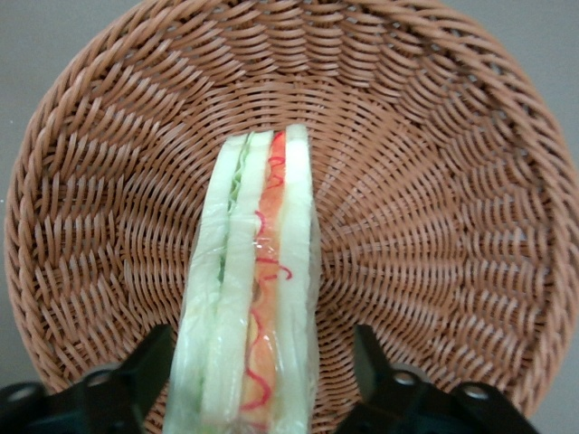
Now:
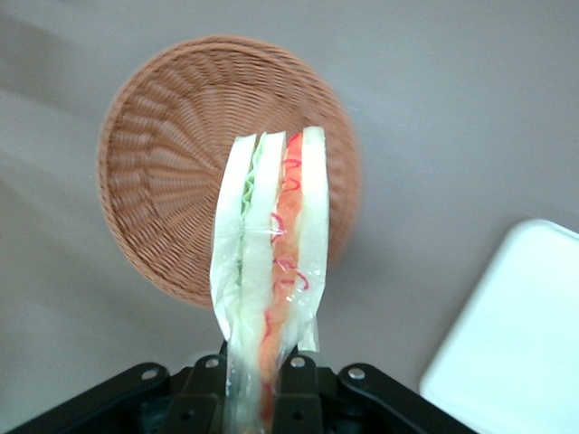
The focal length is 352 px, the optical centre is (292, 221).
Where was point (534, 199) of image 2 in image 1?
out of view
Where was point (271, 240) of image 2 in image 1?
moved
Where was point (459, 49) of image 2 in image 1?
out of view
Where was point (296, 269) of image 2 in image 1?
moved
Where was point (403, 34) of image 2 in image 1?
out of view
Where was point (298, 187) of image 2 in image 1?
moved
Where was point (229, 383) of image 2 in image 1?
on the gripper
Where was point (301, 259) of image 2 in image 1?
moved
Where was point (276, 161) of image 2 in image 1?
moved
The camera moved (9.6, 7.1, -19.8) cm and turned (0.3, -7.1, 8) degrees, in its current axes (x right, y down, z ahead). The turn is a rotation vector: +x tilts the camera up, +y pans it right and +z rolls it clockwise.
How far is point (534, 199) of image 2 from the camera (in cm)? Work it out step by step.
Same point in image 1: out of view, so can't triangulate
Depth ≈ 38.8 cm
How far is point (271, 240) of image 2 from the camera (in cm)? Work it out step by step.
Same point in image 1: it moved, so can't triangulate
Depth ≈ 13.9 cm
